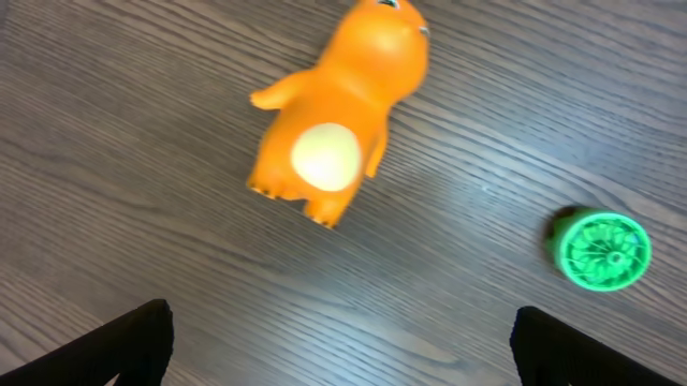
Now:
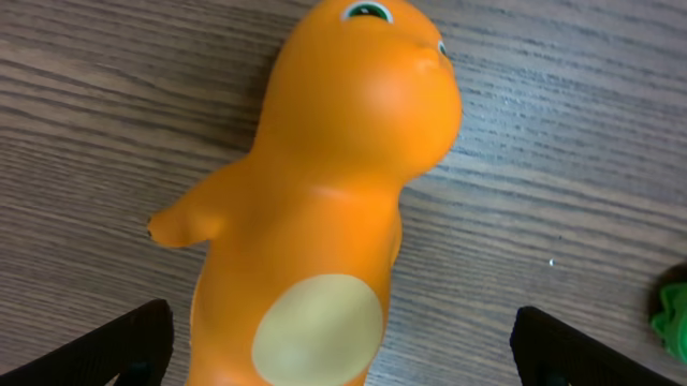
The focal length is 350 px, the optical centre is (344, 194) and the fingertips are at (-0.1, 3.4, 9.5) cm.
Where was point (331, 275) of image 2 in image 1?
[339, 125]
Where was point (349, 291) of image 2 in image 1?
[347, 136]
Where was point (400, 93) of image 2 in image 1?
[394, 41]
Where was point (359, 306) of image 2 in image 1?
[351, 146]
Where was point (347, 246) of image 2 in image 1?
[352, 115]
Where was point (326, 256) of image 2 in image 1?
[340, 116]
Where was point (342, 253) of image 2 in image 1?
[349, 118]
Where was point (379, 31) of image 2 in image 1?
[389, 11]
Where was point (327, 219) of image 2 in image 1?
[346, 100]
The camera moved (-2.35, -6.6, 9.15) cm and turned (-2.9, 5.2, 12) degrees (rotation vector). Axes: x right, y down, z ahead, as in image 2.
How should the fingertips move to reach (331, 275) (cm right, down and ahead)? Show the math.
Same point in image 1: (339, 125)
Lens distortion: small
With the camera's turn undone = (339, 125) rotated by (2.9, -5.2, -12) degrees = (291, 112)
Parallax in y = 112 - 275 = -163 px
Pixels from centre = 112 - 194 = -82 px
Depth = (focal length * move down - pixels from centre * move ahead) / parallax = (350 * (-6.6) - (-82) * 9.15) / (-163) = (-2310 - (-750.3)) / (-163) = -1559.7 / (-163) = 9.6 cm
Right of the camera = (x - centre x) * depth / focal length = (331 - 344) * 9.6 / 350 = -0.4 cm
Down from the camera = (y - centre y) * depth / focal length = (275 - 194) * 9.6 / 350 = 2.2 cm
Offset = (right, down, depth) - fingertips = (-0.4, 2.2, 9.6) - (-0.1, 3.4, 9.5) = (-0.3, -1.2, 0.1) cm
Between the fingers? maybe
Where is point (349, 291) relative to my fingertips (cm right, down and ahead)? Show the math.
Same point in image 1: (347, 136)
Lens distortion: small
With the camera's turn undone = (347, 136) rotated by (2.9, -5.2, -12) degrees = (301, 121)
Parallax in y = 121 - 291 = -170 px
Pixels from centre = 121 - 194 = -73 px
Depth = (focal length * move down - pixels from centre * move ahead) / parallax = (350 * (-6.6) - (-73) * 9.15) / (-170) = (-2310 - (-667.95)) / (-170) = -1642.05 / (-170) = 9.7 cm
Right of the camera = (x - centre x) * depth / focal length = (349 - 344) * 9.7 / 350 = 0.1 cm
Down from the camera = (y - centre y) * depth / focal length = (291 - 194) * 9.7 / 350 = 2.7 cm
Offset = (right, down, depth) - fingertips = (0.1, 2.7, 9.7) - (-0.1, 3.4, 9.5) = (0.2, -0.7, 0.2) cm
Between the fingers? yes
